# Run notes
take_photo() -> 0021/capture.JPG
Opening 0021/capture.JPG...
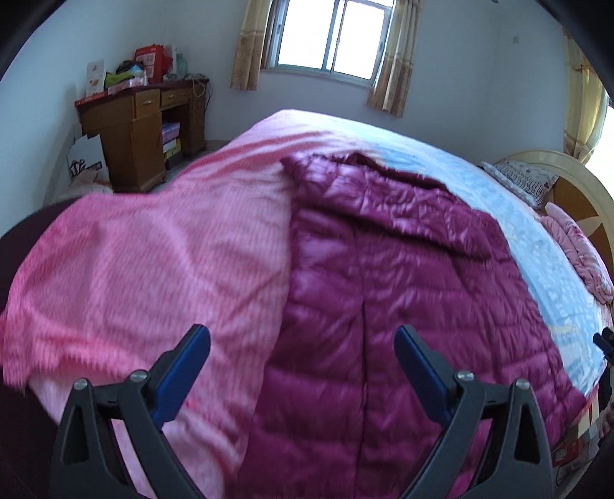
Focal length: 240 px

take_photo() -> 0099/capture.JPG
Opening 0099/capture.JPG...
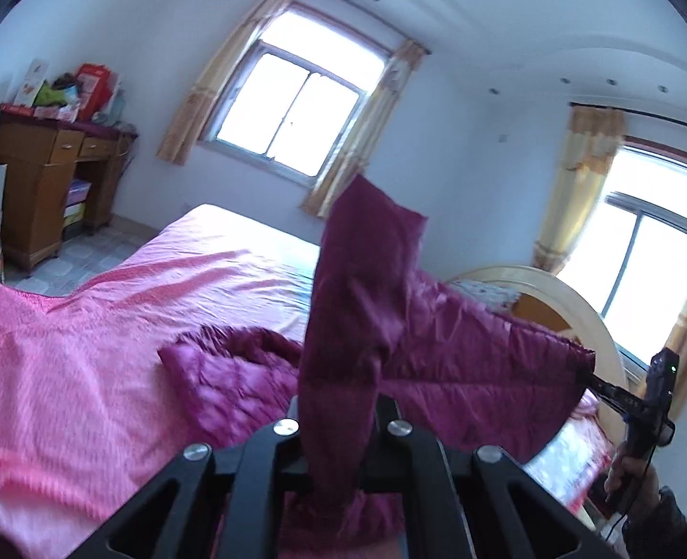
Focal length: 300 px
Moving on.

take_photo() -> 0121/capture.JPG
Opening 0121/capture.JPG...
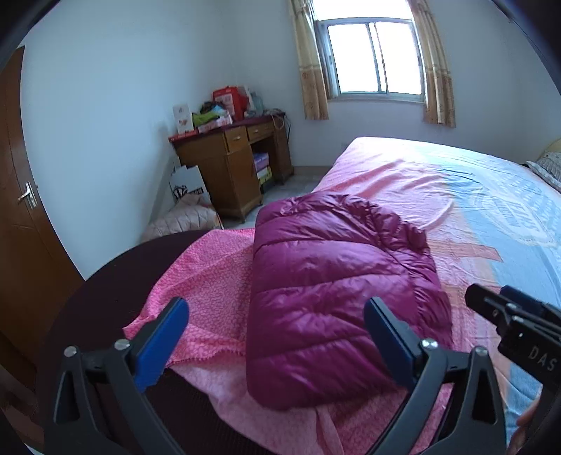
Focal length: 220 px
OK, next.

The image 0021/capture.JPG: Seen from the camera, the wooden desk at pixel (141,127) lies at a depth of 1002 mm.
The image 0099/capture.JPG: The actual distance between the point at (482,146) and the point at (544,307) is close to 1659 mm.
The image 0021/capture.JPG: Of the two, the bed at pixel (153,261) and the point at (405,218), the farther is the point at (405,218).
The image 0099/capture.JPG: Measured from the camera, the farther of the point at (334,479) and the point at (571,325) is the point at (571,325).
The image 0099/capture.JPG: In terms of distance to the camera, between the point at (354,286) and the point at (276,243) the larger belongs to the point at (276,243).
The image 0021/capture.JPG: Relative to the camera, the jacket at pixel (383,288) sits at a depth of 209 mm.
